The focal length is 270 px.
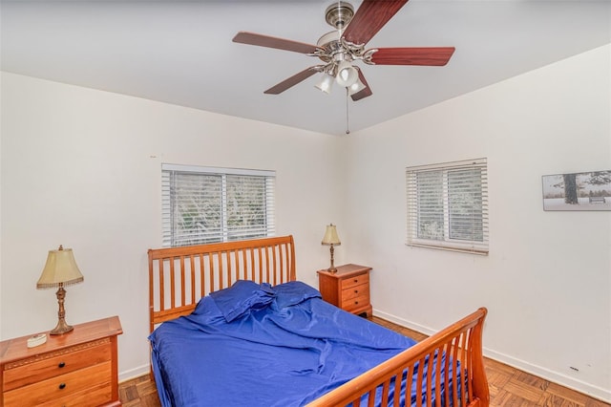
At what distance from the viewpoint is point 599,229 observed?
82.6 inches

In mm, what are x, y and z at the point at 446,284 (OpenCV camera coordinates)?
(1555, 891, 3035)

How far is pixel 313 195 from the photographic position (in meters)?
3.96

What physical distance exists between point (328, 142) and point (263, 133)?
113cm

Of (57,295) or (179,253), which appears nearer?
(57,295)

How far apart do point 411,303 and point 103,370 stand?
10.2 ft

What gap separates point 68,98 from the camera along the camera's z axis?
2.36 m

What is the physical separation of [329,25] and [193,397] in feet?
7.35

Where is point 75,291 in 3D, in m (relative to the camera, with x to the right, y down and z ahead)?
(-1.96, 0.75, 2.35)

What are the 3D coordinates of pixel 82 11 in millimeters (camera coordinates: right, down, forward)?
(-1233, -1059, 1521)

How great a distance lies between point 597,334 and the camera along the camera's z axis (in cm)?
211

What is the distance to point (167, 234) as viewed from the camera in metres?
2.82

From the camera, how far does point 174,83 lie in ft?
7.83

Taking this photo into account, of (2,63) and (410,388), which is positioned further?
(2,63)

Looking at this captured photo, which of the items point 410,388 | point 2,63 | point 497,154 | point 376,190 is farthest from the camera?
point 376,190

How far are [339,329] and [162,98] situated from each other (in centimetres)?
271

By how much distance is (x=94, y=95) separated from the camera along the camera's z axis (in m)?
2.47

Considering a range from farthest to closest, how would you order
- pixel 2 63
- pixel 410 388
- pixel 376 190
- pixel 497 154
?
pixel 376 190 → pixel 497 154 → pixel 2 63 → pixel 410 388

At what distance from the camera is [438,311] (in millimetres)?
3102

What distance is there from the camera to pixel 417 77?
2404mm

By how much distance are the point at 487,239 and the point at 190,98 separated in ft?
10.7

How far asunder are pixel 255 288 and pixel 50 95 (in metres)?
2.43

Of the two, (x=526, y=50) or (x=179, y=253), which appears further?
(x=179, y=253)
